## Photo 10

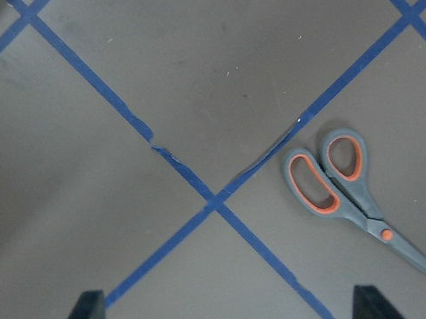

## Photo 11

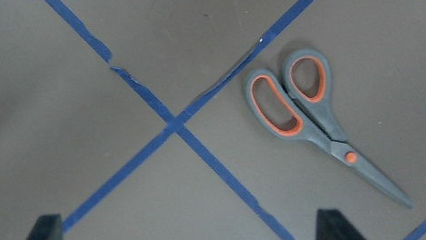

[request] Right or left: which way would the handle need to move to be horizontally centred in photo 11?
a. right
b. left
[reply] b.
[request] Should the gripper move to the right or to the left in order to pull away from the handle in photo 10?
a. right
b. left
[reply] b.
